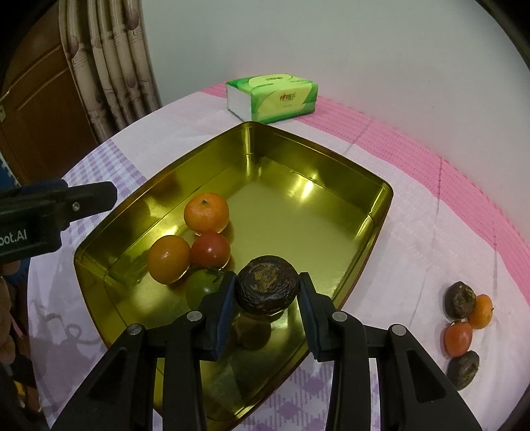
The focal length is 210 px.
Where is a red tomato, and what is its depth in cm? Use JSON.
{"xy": [210, 249], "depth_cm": 14.6}
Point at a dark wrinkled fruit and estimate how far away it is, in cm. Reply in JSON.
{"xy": [266, 288], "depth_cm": 10.0}
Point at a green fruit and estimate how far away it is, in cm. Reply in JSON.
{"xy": [200, 288], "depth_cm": 12.5}
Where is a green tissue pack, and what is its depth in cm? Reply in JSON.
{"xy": [271, 96], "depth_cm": 26.5}
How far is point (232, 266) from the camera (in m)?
0.165
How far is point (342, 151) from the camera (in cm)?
26.1
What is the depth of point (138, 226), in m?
0.171
